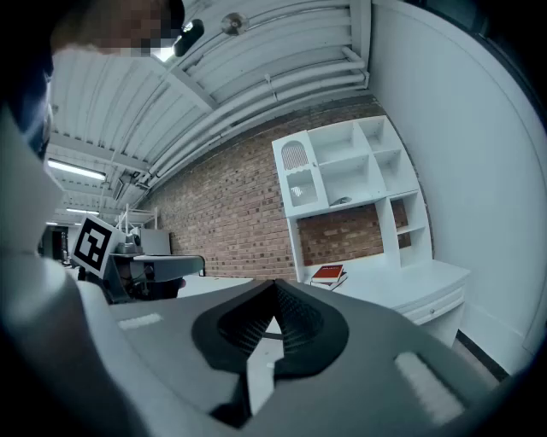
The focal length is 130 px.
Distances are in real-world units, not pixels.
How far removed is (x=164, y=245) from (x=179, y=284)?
2279 mm

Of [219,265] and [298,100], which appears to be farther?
[219,265]

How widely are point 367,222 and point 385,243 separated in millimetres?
241

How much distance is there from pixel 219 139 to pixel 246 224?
1.292 m

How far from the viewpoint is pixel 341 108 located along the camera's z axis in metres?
1.093

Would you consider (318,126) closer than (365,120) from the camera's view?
No

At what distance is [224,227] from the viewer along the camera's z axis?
4.799 ft

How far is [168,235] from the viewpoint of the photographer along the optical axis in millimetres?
1824

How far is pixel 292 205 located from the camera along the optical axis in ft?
2.898

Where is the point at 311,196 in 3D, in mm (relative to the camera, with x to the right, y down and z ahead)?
(244, -142, 875)

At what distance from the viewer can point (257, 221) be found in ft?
4.324

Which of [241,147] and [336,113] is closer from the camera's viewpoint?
[336,113]

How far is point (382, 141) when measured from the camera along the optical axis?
2.755ft

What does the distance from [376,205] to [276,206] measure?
2.881ft

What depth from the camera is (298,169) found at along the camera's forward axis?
34.68 inches

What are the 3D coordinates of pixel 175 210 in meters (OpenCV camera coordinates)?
(-1.706, -0.114, 1.873)

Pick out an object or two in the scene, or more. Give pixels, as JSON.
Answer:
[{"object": "strip light", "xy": [77, 168]}, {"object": "ribbed white ceiling", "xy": [255, 77]}]

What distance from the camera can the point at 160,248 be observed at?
161.4 centimetres
